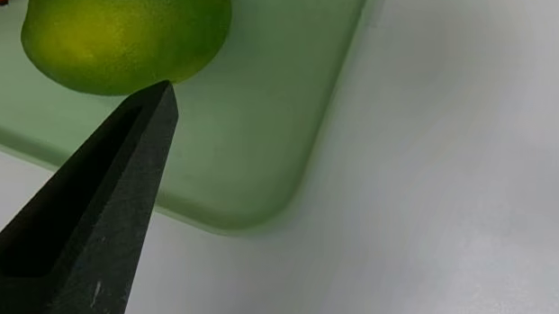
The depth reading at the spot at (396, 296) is 10.4 in.
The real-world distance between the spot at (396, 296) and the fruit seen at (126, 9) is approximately 6.5 in.
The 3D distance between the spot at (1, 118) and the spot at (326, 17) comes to 6.5 in.
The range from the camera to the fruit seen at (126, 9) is 8.7 in.
